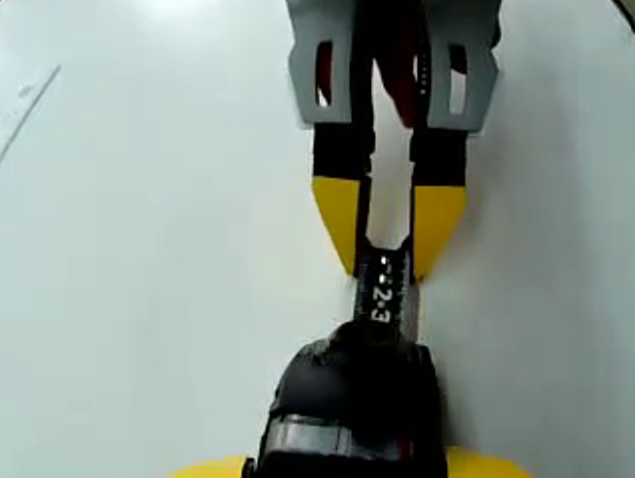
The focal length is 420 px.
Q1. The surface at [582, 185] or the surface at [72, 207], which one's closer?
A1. surface at [582, 185]

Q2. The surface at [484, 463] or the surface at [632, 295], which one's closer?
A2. surface at [484, 463]

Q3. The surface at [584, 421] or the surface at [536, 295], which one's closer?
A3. surface at [584, 421]

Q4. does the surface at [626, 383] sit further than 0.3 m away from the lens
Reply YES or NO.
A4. NO.

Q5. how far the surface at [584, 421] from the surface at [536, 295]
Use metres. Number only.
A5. 0.063

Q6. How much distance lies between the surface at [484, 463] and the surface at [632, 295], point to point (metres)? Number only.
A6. 0.138

